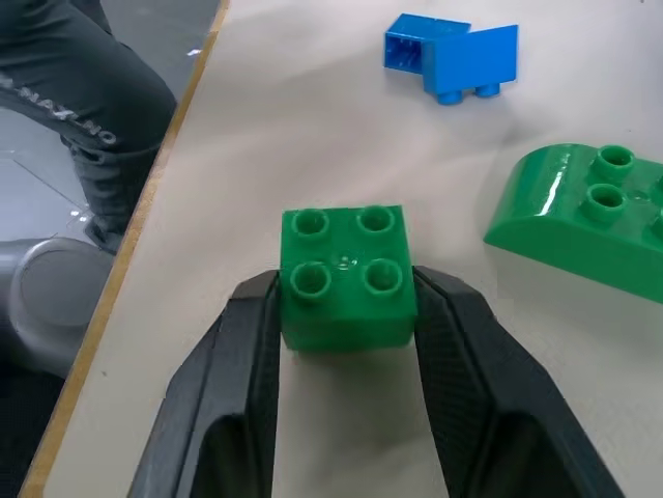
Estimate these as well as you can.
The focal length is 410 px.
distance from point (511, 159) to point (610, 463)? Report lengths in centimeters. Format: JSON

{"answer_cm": 9.3}

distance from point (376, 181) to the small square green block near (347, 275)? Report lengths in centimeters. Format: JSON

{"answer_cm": 5.8}

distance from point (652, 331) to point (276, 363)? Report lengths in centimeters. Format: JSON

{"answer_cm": 9.3}

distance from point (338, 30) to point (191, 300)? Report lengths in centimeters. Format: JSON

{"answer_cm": 15.1}

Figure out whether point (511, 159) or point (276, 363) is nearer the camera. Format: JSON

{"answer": "point (276, 363)"}

